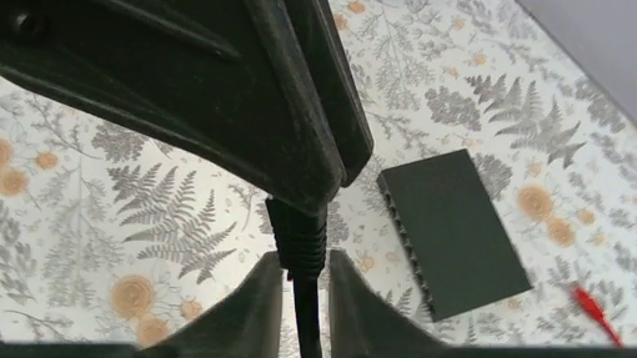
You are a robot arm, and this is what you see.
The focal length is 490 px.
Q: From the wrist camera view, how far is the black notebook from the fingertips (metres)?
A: 0.361
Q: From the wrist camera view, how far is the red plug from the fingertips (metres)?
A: 0.440
